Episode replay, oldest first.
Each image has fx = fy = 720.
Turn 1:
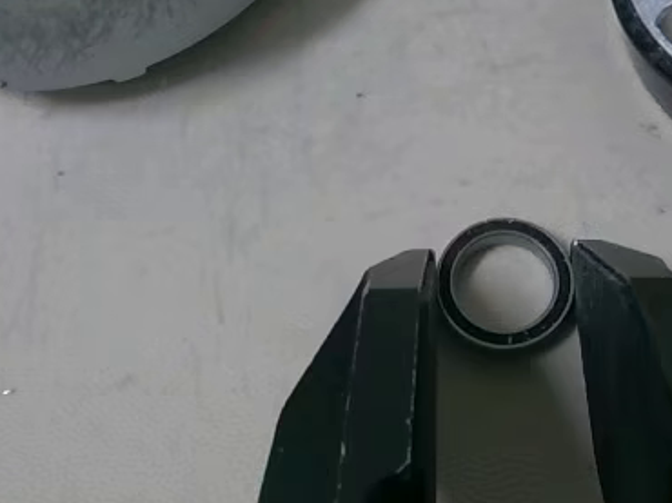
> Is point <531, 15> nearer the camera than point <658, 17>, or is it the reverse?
Point <658, 17> is nearer the lens.
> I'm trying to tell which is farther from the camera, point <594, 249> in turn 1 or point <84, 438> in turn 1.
Point <84, 438> in turn 1 is the farther one.
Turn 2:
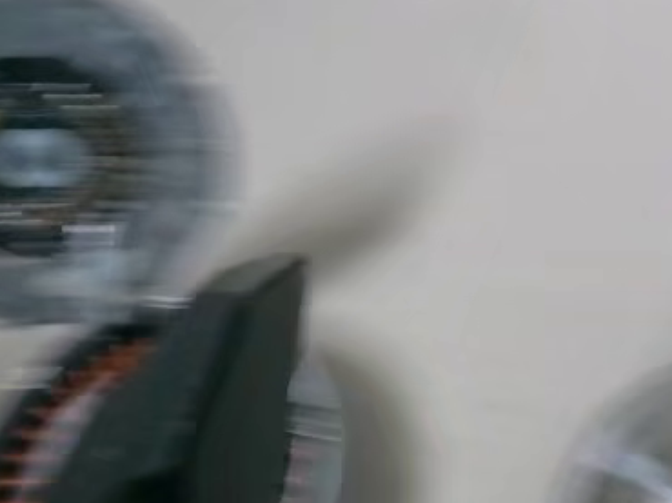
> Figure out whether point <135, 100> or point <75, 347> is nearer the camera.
I'd say point <135, 100>.
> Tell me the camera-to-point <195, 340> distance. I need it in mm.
Estimated at 77 mm.
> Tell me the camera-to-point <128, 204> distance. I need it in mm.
Its depth is about 176 mm.
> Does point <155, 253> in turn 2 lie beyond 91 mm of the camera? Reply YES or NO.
YES
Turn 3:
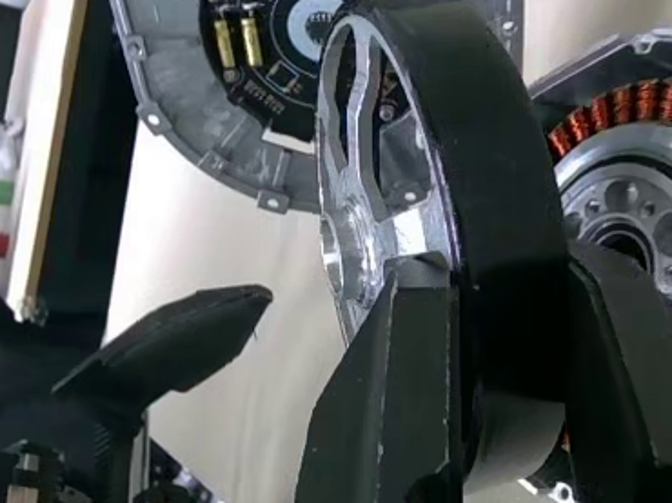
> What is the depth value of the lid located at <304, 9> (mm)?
Roughly 143 mm.
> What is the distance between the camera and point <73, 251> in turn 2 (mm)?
Roughly 177 mm.
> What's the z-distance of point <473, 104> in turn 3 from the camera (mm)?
About 80 mm from the camera.
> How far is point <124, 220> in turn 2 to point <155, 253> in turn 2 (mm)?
Roughly 11 mm.
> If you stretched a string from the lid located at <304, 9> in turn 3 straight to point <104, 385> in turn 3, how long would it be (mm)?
About 115 mm, straight-line.
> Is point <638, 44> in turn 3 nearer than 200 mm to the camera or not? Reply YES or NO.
YES
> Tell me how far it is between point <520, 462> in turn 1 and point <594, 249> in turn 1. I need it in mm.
That's roughly 30 mm.
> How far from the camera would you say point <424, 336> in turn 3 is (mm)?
72 mm or so.
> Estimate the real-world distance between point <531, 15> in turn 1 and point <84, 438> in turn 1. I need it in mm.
Somewhere around 103 mm.
